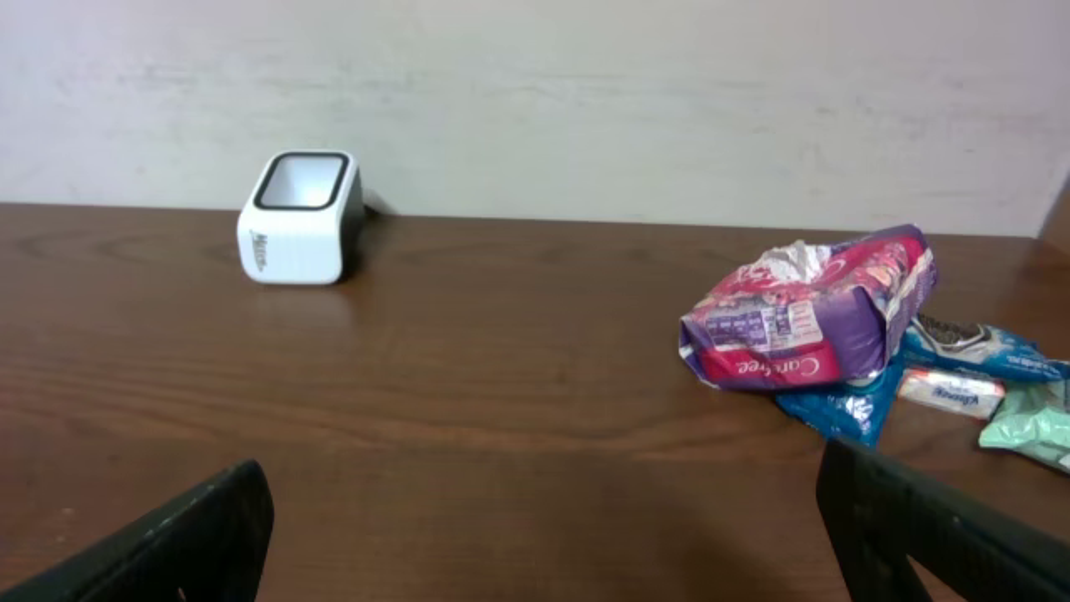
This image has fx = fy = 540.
| the printed label at 771,328 length estimate (meters) | 0.06 |
